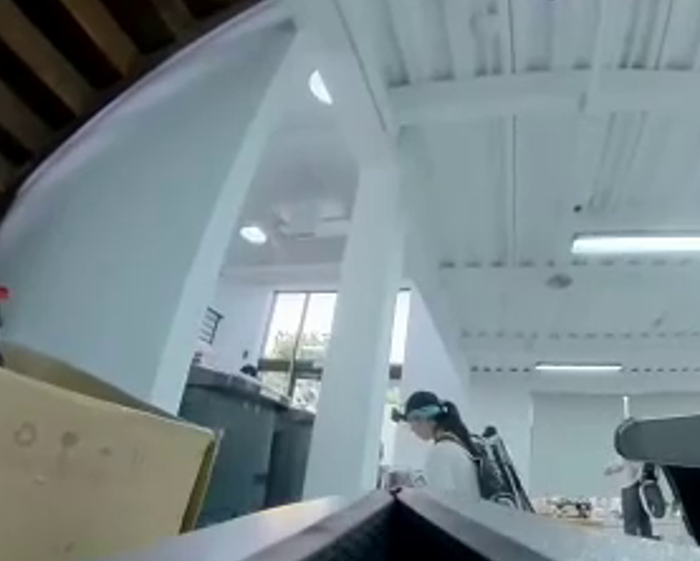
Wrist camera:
Q1. Need depth of pixel (x=468, y=109) from the camera. Reply in plain English.
A1. 1.74 metres.

Q2. Need depth of pixel (x=622, y=193) from the camera. Reply in plain English.
A2. 2.18 metres.

Q3. Need depth of pixel (x=375, y=112) from the camera. Reply in plain English.
A3. 1.81 metres.

Q4. Need depth of pixel (x=178, y=218) from the camera. Reply in plain English.
A4. 1.09 metres.

Q5. Need depth of pixel (x=665, y=403) from the camera. Reply in plain English.
A5. 4.13 metres.

